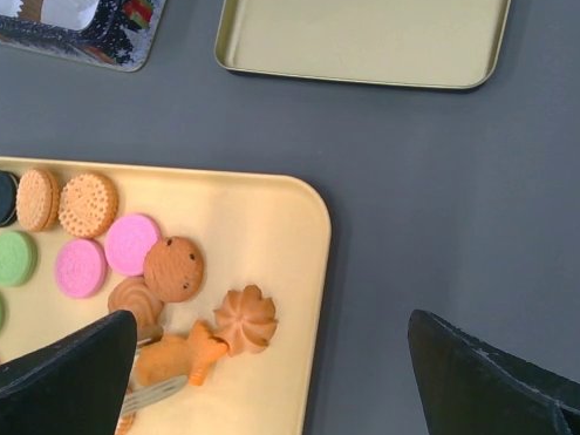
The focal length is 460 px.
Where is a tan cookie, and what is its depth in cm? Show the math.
Location: (88, 208)
Opposite edges: (88, 172), (88, 237)
Size in the image = 237 − 172 = 65 px
Physical size ≈ 4.7 cm
Depth = focal length × physical size ÷ size in the image = 460 × 4.7 ÷ 65 = 33.3 cm
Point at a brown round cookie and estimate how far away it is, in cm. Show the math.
Location: (174, 260)
Opposite edges: (174, 237), (174, 301)
Size in the image = 301 − 237 = 64 px
Physical size ≈ 4.3 cm
Depth = focal length × physical size ÷ size in the image = 460 × 4.3 ÷ 64 = 30.9 cm
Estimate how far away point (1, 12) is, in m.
0.351
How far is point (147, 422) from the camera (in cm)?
31.0
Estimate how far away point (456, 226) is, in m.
0.259
